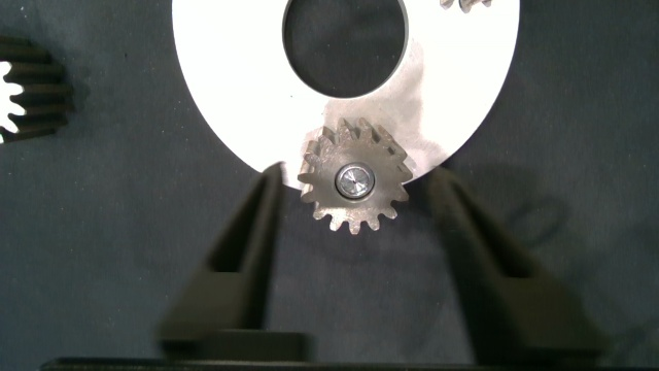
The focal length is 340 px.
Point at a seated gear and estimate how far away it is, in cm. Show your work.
Position in the image: (354, 181)
Edge pixels: (328, 215), (385, 130)
Apparent size = √((385 − 328)² + (215 − 130)²) = 102 px
Physical size ≈ 3.7 cm
Distance from the camera = focal length × physical size / apparent size = 340 × 3.7 / 102 = 12.3 cm
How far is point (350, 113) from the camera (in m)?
0.14
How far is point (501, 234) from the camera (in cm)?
9.2
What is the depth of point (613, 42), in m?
0.14
